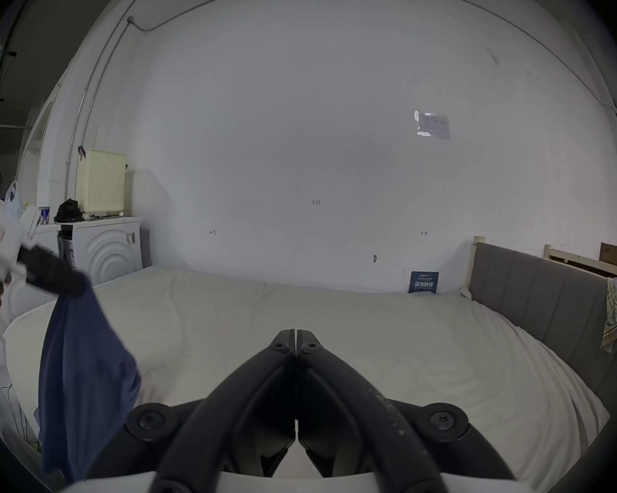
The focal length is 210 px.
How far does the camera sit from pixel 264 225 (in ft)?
3.828

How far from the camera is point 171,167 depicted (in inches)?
47.70

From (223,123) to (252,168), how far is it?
393 millimetres

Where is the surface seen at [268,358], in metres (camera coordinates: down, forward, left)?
(0.048, 0.081, 0.017)

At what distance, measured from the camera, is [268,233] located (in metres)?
1.169

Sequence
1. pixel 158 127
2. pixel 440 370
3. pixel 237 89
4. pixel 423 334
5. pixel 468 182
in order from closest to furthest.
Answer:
pixel 440 370, pixel 423 334, pixel 468 182, pixel 237 89, pixel 158 127

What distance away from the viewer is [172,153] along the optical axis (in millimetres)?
1195

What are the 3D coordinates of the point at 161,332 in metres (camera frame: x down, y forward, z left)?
(0.279, 0.525, 0.464)

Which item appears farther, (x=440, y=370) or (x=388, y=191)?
(x=388, y=191)

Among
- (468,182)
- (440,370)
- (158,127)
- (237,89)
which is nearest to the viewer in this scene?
(440,370)

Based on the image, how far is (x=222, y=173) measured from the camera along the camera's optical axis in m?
1.161

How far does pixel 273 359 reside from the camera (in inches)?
3.19

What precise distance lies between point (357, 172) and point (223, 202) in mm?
792

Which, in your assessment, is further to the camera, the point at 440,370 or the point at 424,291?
the point at 424,291

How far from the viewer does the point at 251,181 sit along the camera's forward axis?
3.749ft

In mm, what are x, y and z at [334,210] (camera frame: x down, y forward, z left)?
(-188, 1102, -137)

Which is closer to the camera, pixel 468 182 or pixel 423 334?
pixel 423 334

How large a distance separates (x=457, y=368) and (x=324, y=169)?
1046 mm

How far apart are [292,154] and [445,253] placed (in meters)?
1.031

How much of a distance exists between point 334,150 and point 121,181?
1560mm

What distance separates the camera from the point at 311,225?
1128 millimetres

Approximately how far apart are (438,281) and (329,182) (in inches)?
33.13

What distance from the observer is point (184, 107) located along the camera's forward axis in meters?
1.129
